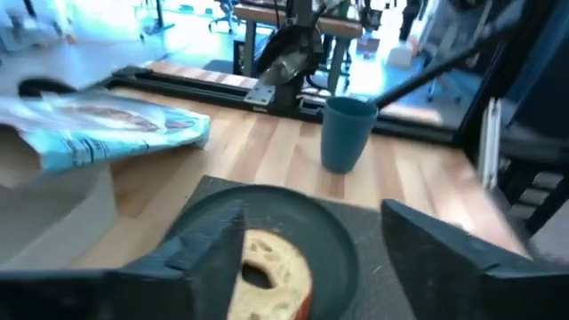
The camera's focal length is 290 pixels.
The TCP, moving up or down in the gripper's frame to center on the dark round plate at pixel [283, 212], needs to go 12.4cm down.
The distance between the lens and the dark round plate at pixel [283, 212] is 35.4cm.
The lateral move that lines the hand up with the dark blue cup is 7.7cm right.
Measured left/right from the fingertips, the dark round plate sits 1.6cm left.
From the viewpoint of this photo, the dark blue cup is 41.4cm away.
